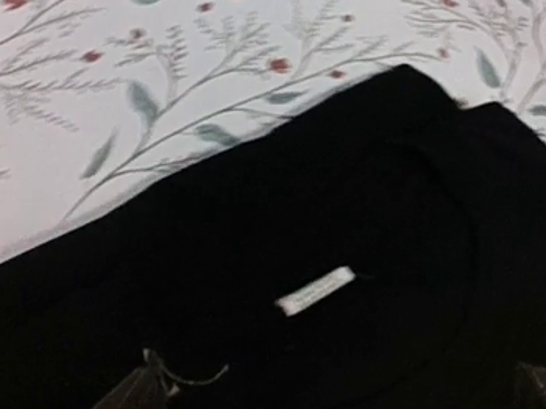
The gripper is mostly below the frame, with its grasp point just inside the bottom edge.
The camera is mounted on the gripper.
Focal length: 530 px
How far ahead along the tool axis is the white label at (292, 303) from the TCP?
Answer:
about 8.6 centimetres
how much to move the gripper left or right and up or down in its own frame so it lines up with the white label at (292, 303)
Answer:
1.8 centimetres left and 5.8 centimetres down
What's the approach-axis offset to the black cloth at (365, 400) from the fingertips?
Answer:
about 6.0 centimetres
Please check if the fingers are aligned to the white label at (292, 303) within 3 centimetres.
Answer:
nope
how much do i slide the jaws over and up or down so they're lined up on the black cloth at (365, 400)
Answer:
1.0 centimetres right and 8.6 centimetres down
